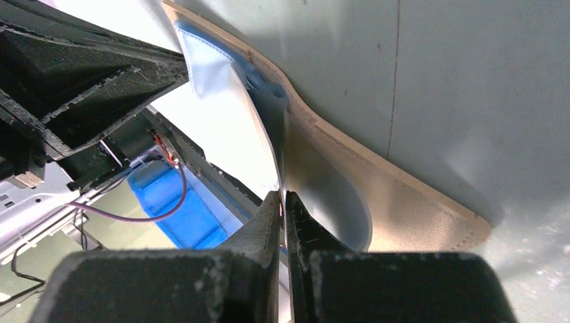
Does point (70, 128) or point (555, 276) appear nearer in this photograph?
point (555, 276)

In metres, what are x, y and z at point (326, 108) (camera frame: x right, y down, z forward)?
(0.015, -0.018, 0.104)

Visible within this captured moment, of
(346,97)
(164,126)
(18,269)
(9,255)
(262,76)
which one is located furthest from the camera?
(18,269)

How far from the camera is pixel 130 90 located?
16.4 centimetres

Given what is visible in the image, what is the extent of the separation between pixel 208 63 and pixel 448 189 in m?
0.108

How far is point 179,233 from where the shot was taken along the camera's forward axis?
0.725 m

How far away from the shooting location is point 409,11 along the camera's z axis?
0.061 metres

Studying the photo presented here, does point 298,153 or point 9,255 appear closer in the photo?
point 298,153

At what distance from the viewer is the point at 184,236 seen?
731 mm

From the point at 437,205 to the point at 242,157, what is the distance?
0.377 ft

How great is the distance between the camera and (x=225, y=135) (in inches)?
6.76

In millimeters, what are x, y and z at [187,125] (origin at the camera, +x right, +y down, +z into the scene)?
(-100, -37, 306)

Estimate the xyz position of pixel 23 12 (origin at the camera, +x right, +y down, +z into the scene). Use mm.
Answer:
(-113, -64, 128)

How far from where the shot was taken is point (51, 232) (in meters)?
0.722

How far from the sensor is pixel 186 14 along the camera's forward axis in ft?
0.435

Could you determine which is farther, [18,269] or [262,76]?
[18,269]

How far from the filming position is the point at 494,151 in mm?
66

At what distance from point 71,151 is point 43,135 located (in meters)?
0.014

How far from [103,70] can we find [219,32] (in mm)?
73

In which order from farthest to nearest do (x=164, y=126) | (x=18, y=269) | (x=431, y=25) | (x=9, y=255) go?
(x=18, y=269) → (x=9, y=255) → (x=164, y=126) → (x=431, y=25)

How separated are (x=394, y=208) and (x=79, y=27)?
166 millimetres

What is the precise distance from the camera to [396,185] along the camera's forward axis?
9.3 centimetres

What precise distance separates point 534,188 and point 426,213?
3.1cm
